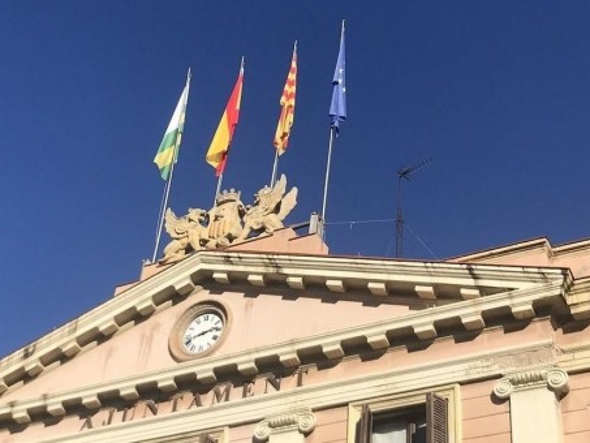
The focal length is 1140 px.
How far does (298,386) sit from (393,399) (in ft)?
7.10

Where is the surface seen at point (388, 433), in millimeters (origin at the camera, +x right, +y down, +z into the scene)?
(1736, 3923, 21223)

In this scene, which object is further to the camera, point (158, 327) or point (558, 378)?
point (158, 327)

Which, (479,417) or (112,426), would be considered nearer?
(479,417)

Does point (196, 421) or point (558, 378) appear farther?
point (196, 421)

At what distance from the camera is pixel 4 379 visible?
1051 inches

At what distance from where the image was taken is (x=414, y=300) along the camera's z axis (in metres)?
22.1

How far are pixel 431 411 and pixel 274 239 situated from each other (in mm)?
6760

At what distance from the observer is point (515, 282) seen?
2081 centimetres

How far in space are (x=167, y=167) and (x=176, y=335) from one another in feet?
27.6

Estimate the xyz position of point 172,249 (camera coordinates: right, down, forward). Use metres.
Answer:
(-2.94, 0.67, 27.27)

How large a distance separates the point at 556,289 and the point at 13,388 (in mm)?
13331

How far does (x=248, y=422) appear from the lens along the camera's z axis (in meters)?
22.7

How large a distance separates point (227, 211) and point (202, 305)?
275 cm

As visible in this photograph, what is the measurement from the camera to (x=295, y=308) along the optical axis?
23.6 m

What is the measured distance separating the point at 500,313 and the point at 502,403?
5.42ft

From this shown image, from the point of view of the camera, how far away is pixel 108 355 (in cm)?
2592

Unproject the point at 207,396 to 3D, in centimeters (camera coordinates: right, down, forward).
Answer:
(-181, 363, 2357)

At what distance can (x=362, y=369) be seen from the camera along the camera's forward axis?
22003mm

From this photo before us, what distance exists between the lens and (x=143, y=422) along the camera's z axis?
2399 centimetres

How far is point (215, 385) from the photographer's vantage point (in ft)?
77.3
